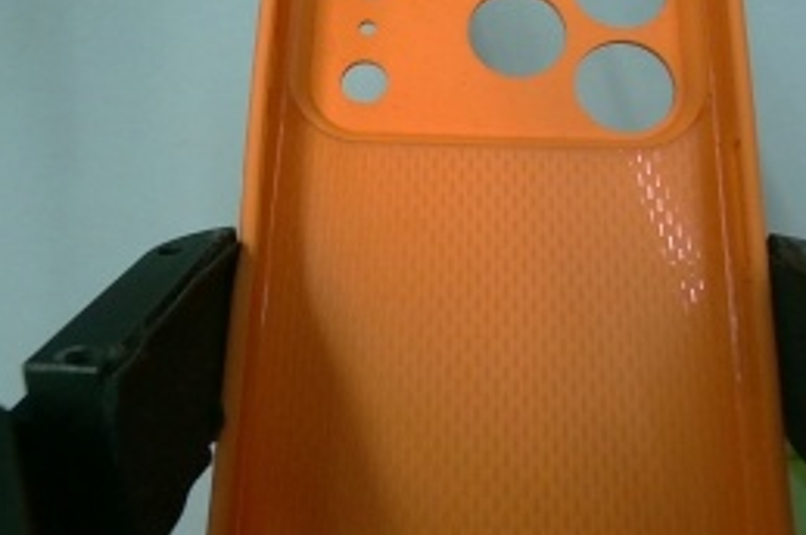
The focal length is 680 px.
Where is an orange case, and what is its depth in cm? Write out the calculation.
Location: (505, 430)
Edge pixels: (244, 225), (760, 225)
Size in pixels = 760 − 244 = 516 px
Physical size ≈ 6.5 cm
Distance from the camera = focal length × physical size ÷ size in pixels = 680 × 6.5 ÷ 516 = 8.6 cm
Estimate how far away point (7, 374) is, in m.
0.168
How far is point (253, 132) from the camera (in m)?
0.088
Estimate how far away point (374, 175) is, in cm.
9.3
